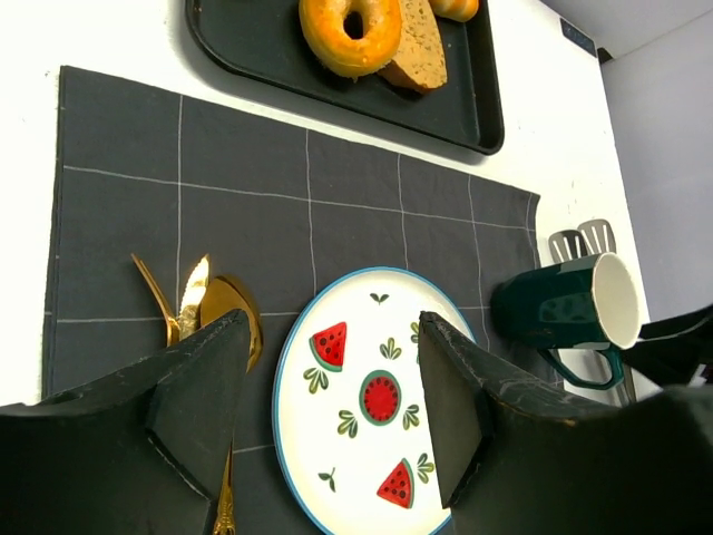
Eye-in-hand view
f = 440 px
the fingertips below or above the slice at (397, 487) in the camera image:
above
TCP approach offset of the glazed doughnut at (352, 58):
277 mm
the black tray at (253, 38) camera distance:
342 mm
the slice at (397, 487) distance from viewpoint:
332 mm
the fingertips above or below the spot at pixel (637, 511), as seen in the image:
above
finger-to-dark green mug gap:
294 mm
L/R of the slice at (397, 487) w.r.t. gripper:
right
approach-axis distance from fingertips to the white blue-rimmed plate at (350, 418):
38 mm
